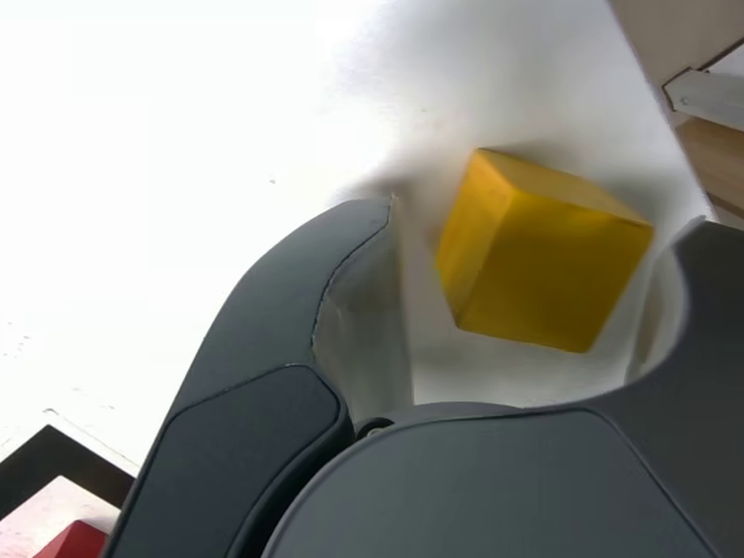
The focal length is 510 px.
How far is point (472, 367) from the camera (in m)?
0.190
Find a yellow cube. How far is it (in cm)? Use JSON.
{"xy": [549, 256], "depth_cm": 12.7}
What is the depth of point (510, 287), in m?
0.130
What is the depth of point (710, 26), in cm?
81.9
